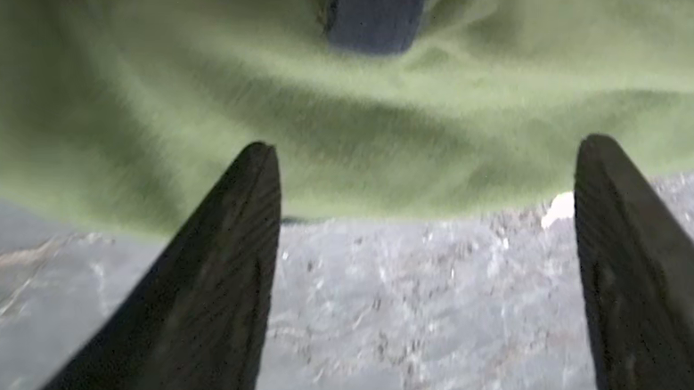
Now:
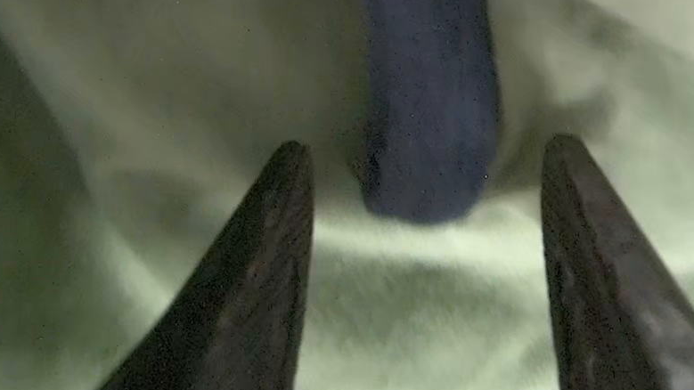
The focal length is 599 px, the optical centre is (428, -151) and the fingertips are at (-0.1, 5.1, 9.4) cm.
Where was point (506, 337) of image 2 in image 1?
[454, 162]
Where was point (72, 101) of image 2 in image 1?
out of view
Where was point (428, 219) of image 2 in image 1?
[380, 55]
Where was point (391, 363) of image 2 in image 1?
[356, 173]
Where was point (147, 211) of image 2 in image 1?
[152, 47]
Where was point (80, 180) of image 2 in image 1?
[98, 24]
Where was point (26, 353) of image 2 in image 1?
[64, 144]
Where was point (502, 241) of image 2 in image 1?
[443, 78]
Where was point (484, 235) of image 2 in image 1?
[428, 72]
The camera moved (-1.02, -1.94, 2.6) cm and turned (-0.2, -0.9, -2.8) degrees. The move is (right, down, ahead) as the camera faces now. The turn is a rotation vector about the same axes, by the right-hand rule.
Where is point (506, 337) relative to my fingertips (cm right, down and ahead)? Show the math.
In image 1: (454, 162)
Lens distortion: small
Corrected for the turn = (454, 162) rotated by (0.2, 0.9, 2.8) degrees = (448, 161)
Shift in y = 161 − 337 = -176 px
Pixels from centre = 161 − (-151) = 312 px
Depth = (focal length × move down − pixels from centre × move ahead) ÷ shift = (599 × (-1.94) − 312 × 2.6) ÷ (-176) = (-1162.06 − 811.2) ÷ (-176) = -1973.26 ÷ (-176) = 11.2 cm
Right of the camera ≈ 1.5 cm
Down from the camera ≈ 8.6 cm
Offset = (right, down, depth) − fingertips = (1.5, 8.6, 11.2) − (-0.1, 5.1, 9.4) = (1.6, 3.5, 1.8) cm
Would the fingertips close on that exact spot? no
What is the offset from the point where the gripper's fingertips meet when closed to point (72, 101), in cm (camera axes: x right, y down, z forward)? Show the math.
In image 1: out of view, so can't triangulate
Depth ≈ 8.9 cm
Right of the camera ≈ -5.3 cm
Down from the camera ≈ 3.5 cm
Offset = (right, down, depth) − fingertips = (-5.3, 3.5, 8.9) − (-0.1, 5.1, 9.4) = (-5.2, -1.6, -0.5) cm
Would the fingertips close on that exact spot? no
